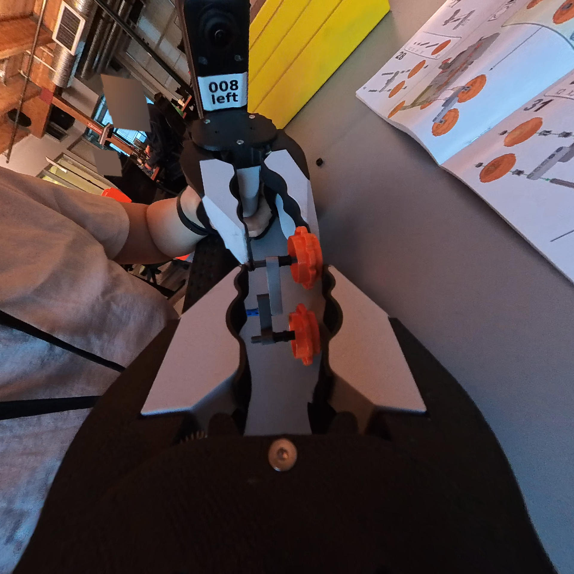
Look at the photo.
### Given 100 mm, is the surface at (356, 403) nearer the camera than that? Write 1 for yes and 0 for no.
1

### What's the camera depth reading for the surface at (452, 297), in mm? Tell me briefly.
The depth is 122 mm.

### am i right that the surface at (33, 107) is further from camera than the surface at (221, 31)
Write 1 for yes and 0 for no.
1

